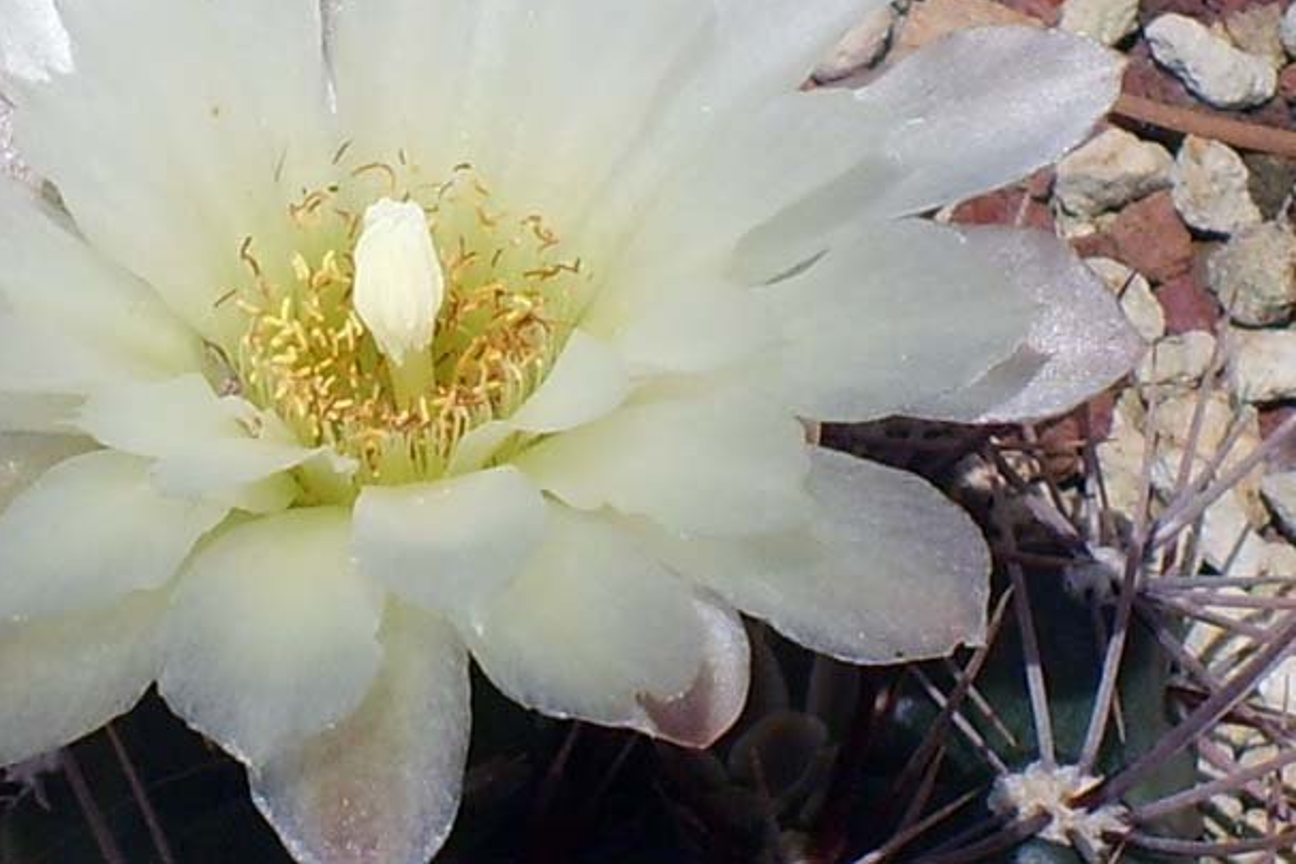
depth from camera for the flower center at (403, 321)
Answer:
6.4 in
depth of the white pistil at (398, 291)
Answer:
6.3 in
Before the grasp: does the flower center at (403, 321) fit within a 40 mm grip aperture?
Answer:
Yes
